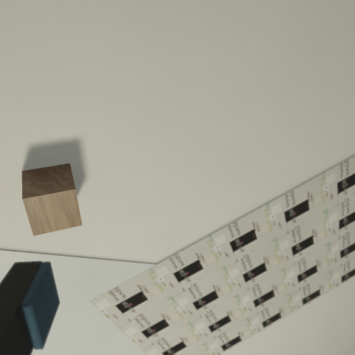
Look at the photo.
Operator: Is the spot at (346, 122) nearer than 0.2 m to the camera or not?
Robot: No
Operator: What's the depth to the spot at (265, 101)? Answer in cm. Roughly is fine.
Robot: 24 cm
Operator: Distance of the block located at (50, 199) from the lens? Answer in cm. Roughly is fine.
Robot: 19 cm
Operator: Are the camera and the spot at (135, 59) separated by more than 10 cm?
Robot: Yes
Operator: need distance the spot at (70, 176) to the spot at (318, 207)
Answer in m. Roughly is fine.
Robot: 0.23 m
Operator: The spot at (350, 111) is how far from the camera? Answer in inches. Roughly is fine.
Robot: 11 in
